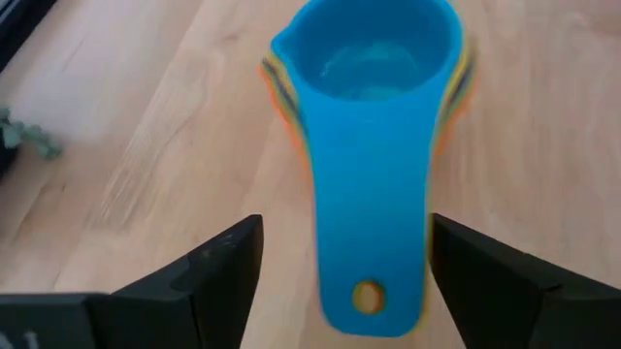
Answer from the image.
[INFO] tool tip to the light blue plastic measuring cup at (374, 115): 41 millimetres
